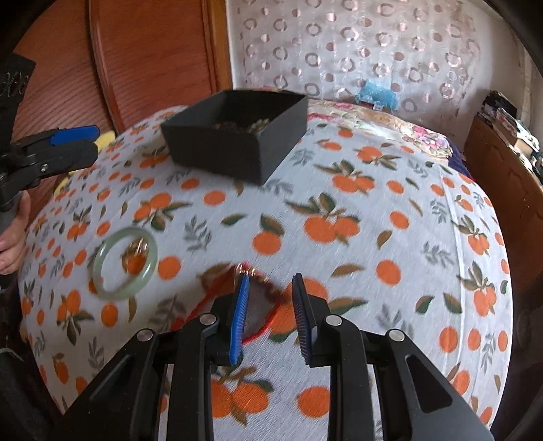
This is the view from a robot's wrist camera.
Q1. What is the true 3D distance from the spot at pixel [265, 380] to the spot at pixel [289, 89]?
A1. 2235 mm

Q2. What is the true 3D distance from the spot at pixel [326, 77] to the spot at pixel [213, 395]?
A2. 2138 mm

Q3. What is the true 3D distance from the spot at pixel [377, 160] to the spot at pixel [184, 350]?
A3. 257 mm

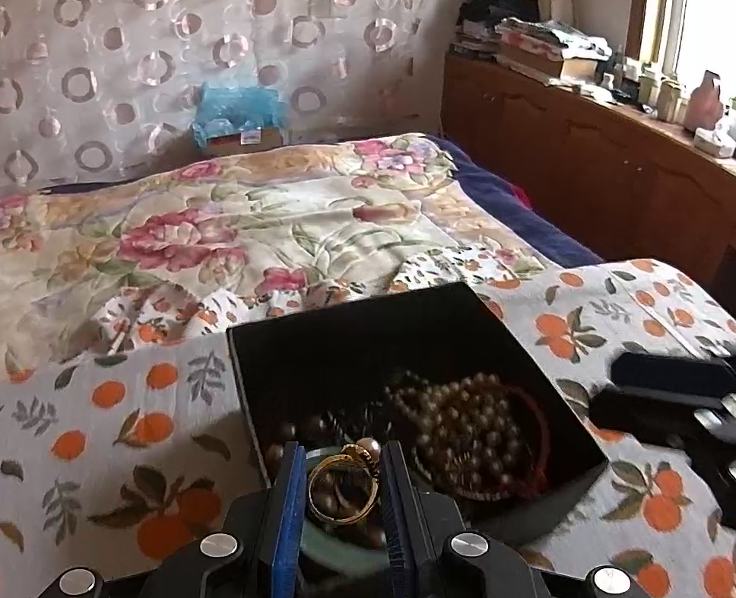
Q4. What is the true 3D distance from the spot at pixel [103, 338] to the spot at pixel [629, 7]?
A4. 2097 mm

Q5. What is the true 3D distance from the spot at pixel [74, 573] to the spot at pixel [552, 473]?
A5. 191 mm

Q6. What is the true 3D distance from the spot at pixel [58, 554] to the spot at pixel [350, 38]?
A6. 2042 mm

